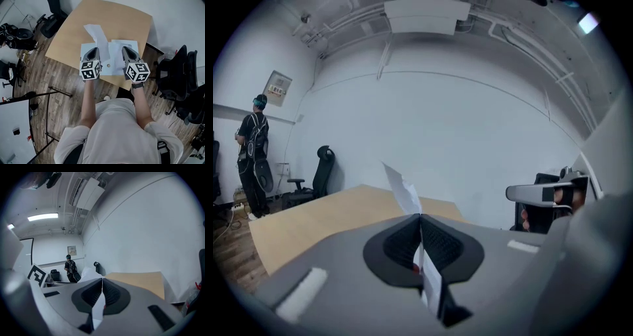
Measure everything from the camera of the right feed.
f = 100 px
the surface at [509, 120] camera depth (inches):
35
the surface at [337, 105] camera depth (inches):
41
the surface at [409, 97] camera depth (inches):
38
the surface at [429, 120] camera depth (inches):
38
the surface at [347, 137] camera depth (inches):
41
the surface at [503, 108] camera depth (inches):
35
